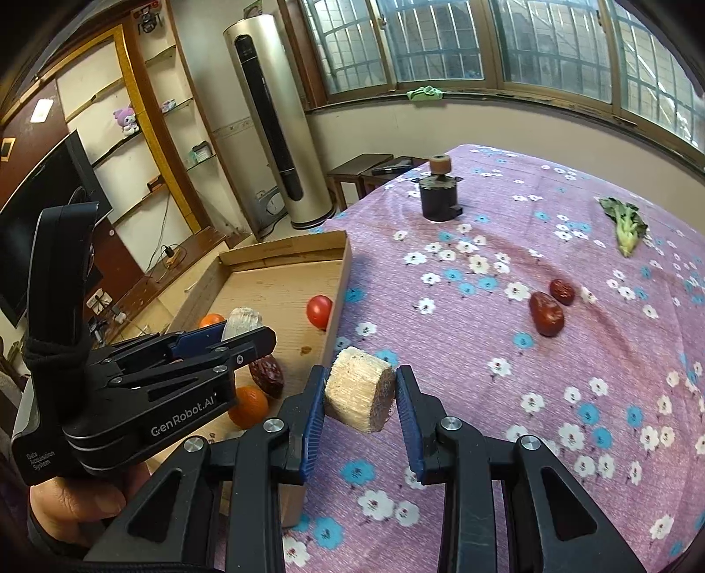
the spot at (x=279, y=205) depth from viewpoint ... 7 feet
depth of the spot at (x=370, y=150) ... 5 feet
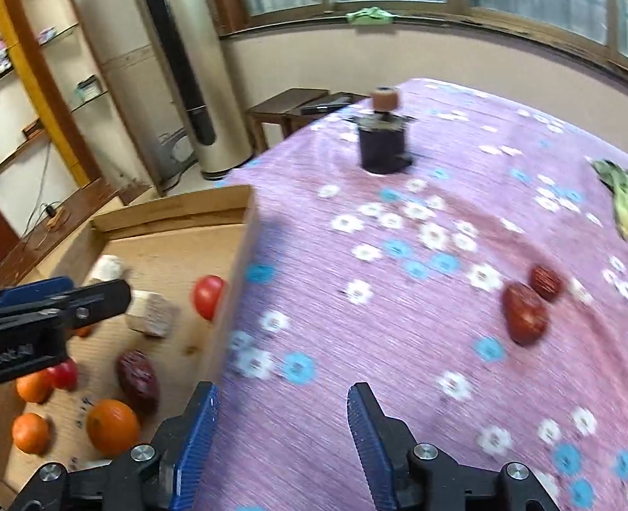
the spot at (x=103, y=62) depth from viewpoint ... 4 feet
depth of the spot at (x=236, y=98) ... 6 feet
